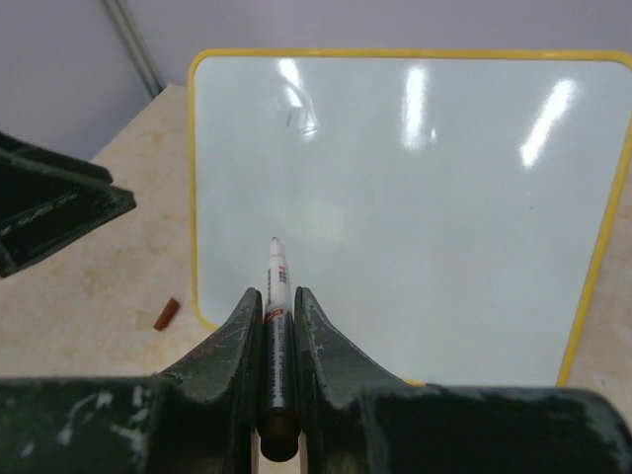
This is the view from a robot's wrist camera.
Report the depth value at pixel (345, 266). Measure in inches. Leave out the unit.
15.1

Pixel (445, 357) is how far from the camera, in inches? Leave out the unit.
14.5

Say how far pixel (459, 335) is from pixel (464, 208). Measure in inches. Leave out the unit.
4.2

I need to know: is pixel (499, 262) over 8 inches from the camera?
yes

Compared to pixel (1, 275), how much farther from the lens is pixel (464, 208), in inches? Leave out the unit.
4.4

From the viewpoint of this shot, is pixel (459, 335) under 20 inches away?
yes

